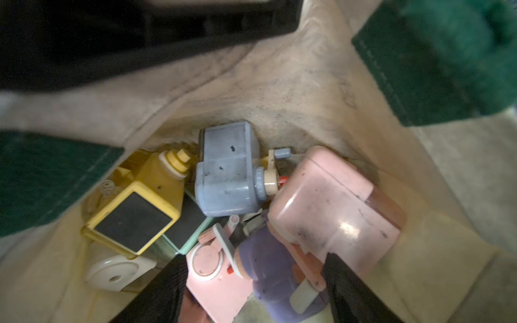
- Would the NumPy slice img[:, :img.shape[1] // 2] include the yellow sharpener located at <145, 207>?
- Yes.
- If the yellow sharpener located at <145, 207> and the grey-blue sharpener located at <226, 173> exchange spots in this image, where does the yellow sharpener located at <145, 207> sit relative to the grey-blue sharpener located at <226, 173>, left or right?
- Right.
